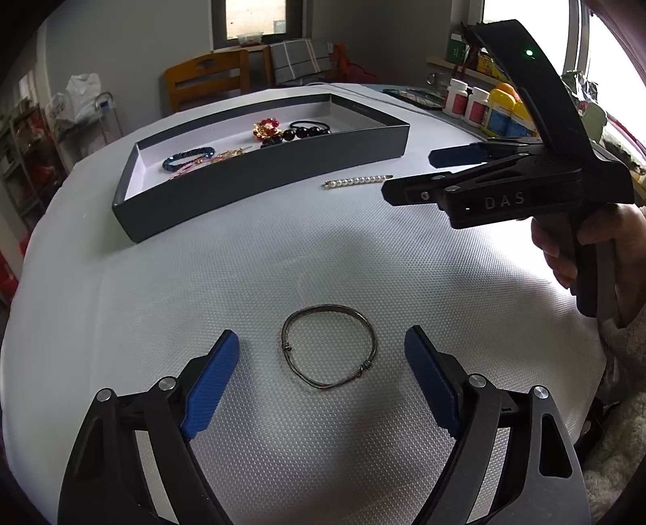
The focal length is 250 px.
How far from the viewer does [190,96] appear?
84.8cm

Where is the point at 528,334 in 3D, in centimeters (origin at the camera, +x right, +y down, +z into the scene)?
(13.8, 4.5, 11.9)

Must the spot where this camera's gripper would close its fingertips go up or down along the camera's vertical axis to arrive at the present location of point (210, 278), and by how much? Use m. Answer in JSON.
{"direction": "up", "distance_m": 0.028}

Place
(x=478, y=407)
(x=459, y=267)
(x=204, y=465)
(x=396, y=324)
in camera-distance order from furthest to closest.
(x=459, y=267)
(x=396, y=324)
(x=204, y=465)
(x=478, y=407)

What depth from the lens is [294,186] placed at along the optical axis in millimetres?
208

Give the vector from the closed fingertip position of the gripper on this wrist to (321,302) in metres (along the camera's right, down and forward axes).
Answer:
(-0.001, -0.015, 0.006)

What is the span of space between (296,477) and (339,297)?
0.097m

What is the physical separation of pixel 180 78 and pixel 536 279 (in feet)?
4.494

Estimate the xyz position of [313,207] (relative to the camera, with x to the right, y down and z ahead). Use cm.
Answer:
(-0.8, -4.6, 19.0)

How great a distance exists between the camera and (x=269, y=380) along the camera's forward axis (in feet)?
0.355

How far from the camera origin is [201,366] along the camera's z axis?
0.262 feet

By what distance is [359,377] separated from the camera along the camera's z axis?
0.362 ft

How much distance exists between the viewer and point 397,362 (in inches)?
4.52

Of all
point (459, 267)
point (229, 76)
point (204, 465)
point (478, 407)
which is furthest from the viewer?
point (229, 76)

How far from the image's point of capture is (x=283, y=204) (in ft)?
0.629

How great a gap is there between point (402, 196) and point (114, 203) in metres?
0.207

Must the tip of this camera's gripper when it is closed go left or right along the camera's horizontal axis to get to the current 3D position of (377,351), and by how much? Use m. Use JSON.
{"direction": "right", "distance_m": 0.028}

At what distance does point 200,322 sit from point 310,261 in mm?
77

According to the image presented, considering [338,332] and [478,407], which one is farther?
[338,332]

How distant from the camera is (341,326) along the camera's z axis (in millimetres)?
128

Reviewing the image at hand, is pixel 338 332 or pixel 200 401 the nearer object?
pixel 200 401

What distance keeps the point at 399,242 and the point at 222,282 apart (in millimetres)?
121

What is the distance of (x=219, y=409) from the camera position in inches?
3.80

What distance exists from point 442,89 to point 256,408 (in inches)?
36.64

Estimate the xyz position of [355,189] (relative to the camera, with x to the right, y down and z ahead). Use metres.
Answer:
(0.029, -0.067, 0.208)

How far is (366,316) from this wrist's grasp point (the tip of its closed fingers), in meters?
0.025

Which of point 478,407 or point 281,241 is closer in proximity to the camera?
point 478,407
